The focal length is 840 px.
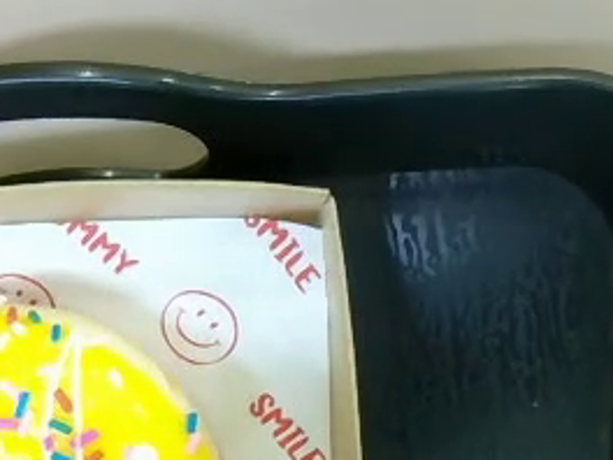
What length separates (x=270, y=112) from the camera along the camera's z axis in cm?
15.7

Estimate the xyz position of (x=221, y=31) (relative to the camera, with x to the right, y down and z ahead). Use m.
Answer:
(-0.018, -0.043, 0.178)

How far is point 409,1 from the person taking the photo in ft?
0.559

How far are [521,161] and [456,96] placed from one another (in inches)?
1.09

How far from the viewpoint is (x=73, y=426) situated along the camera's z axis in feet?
0.521

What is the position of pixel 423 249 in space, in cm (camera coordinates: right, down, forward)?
(2.5, 0.4, 17.8)

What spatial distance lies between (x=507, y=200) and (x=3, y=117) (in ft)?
0.339

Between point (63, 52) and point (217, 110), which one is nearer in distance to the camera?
point (217, 110)

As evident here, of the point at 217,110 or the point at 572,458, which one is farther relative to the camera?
the point at 572,458

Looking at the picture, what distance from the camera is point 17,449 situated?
0.530ft

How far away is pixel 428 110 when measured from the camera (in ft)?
0.504

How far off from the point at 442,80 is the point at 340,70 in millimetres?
34

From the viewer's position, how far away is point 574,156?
0.162 m

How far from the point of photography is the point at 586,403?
0.179 m

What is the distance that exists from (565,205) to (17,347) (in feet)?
0.384

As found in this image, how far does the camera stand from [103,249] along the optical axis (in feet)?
0.574

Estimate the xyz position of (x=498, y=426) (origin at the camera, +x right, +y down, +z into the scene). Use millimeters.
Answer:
(44, 44, 183)

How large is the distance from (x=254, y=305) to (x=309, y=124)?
0.039 m

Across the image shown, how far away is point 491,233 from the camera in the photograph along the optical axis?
0.175 meters

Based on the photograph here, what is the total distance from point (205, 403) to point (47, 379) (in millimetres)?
35
